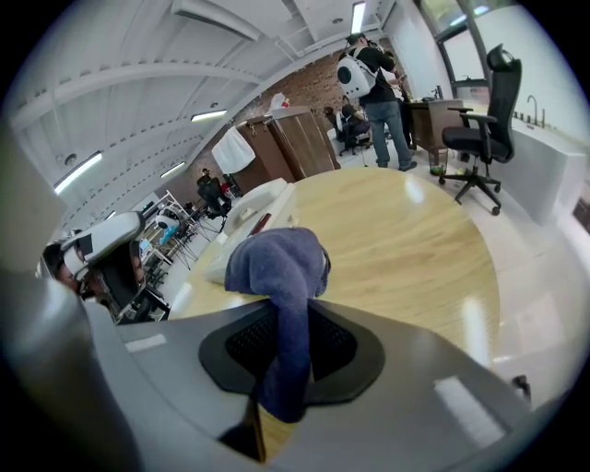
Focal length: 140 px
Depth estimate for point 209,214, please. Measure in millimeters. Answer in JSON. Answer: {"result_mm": 2526}
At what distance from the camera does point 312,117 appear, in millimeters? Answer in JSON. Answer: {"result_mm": 1251}
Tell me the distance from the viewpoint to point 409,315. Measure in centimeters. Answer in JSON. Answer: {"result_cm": 8.0}
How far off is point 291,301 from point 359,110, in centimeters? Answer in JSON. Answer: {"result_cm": 328.6}
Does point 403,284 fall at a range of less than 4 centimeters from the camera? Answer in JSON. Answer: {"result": false}
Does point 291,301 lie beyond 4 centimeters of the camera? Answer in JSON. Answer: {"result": true}
